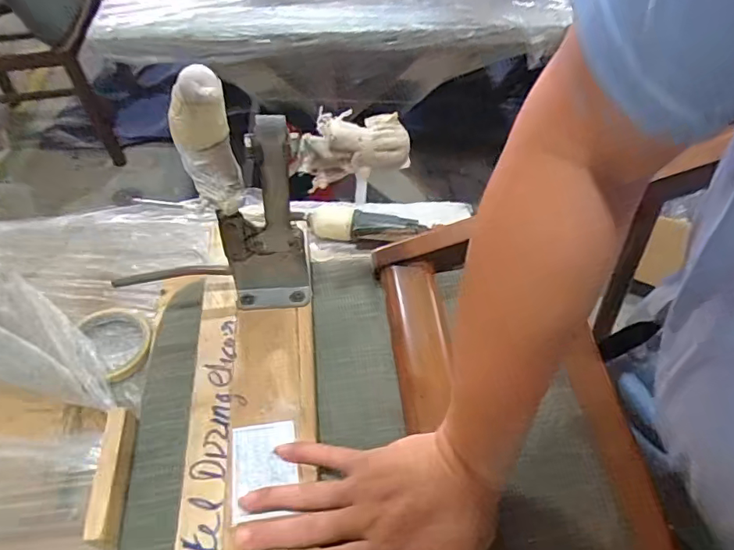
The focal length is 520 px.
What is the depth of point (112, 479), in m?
0.39
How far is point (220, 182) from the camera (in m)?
0.40
